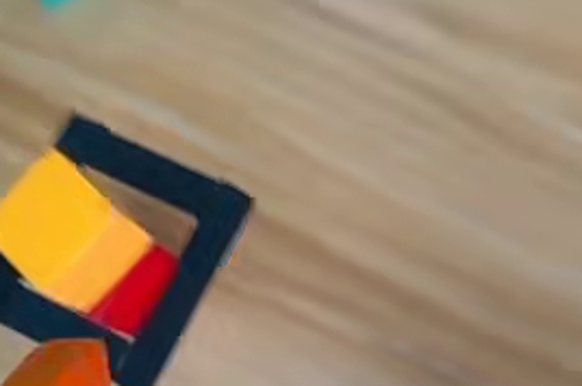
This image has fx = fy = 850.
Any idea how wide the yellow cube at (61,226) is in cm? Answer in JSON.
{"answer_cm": 5.1}
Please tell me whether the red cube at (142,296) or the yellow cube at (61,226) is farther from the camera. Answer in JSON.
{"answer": "red cube"}
